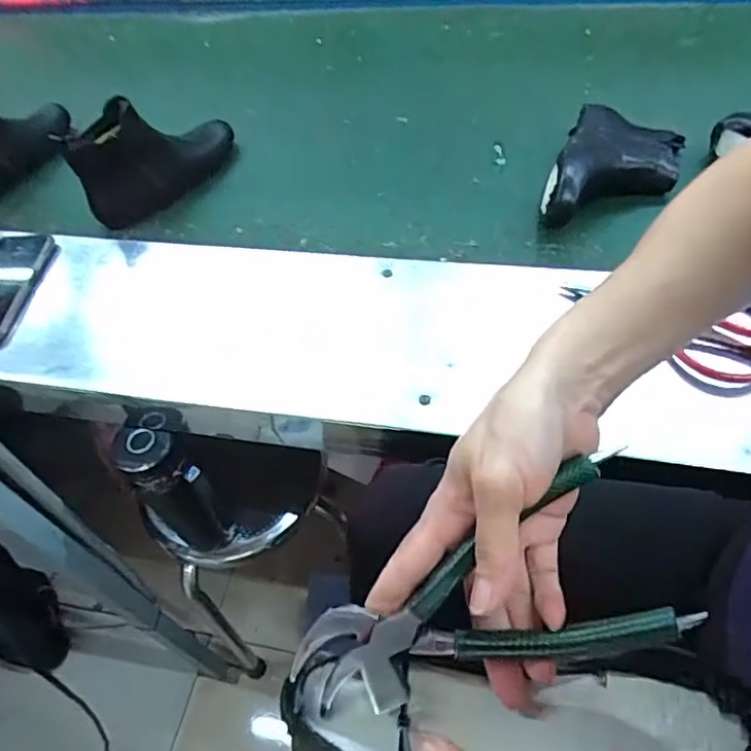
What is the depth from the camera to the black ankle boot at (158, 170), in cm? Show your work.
Edge pixels: (92, 214), (227, 123)
Real size across the view ≈ 22.6 cm
Size in the image = √((227 − 92)² + (214 − 123)²) = 163 px
Focal length ≈ 590 px
Distance from the camera = focal length × real size ÷ size in the image = 590 × 22.6 ÷ 163 = 81.8 cm
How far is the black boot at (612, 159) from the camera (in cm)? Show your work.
Edge pixels: (549, 172), (679, 172)
Real size across the view ≈ 16.5 cm
Size in the image = 679 − 549 = 130 px
Distance from the camera = focal length × real size ÷ size in the image = 590 × 16.5 ÷ 130 = 74.9 cm
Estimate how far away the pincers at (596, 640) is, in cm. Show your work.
Edge pixels: (319, 713), (705, 613)
Real size across the view ≈ 19.7 cm
Size in the image = √((705 − 319)² + (713 − 613)²) = 399 px
Distance from the camera = focal length × real size ÷ size in the image = 590 × 19.7 ÷ 399 = 29.1 cm
